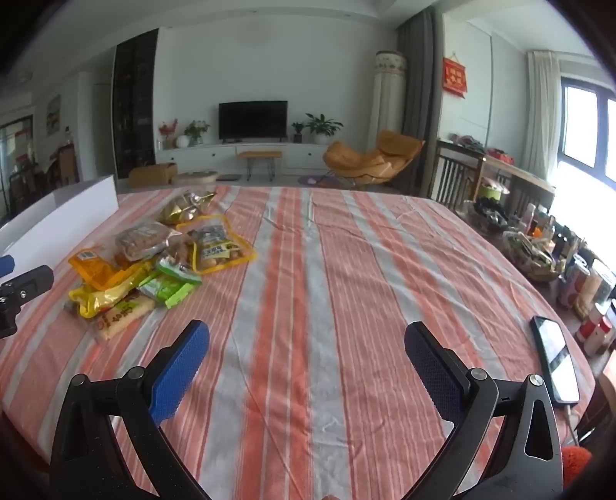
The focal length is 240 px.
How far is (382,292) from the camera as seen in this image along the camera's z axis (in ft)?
0.930

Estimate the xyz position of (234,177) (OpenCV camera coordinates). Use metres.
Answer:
(-0.830, -0.899, 2.601)

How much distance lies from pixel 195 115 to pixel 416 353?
129.70 inches

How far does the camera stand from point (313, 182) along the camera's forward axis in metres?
2.220

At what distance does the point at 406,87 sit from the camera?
1996 millimetres

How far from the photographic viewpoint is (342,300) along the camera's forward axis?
0.887 ft

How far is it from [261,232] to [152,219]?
26.8 centimetres

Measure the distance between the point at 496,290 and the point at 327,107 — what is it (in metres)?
2.848

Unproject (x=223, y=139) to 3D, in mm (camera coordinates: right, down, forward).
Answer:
(-1033, -1456, 2618)

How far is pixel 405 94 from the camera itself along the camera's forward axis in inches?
80.62

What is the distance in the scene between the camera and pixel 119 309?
0.659 ft

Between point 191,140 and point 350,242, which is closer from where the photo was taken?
point 350,242

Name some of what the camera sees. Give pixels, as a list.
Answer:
- black phone (554,358)
- box wall (58,223)

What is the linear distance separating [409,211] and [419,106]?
2.158 metres

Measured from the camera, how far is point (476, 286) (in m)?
0.296

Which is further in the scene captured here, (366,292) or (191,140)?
(191,140)

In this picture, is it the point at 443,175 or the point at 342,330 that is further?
the point at 443,175

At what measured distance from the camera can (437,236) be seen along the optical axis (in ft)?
1.428
